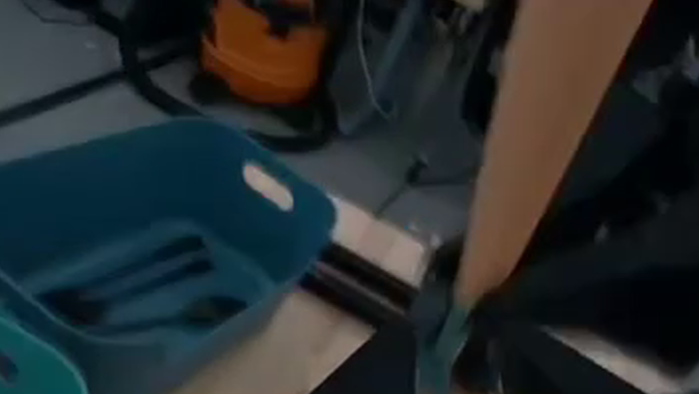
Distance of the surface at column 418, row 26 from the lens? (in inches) 113.4 in.
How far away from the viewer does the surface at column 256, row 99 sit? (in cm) 276.3 cm.
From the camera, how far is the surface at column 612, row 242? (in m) 0.154 m.
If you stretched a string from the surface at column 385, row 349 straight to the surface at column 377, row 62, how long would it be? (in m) 2.998 m.
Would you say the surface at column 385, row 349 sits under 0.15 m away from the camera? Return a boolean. True
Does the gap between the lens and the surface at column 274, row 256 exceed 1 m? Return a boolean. False
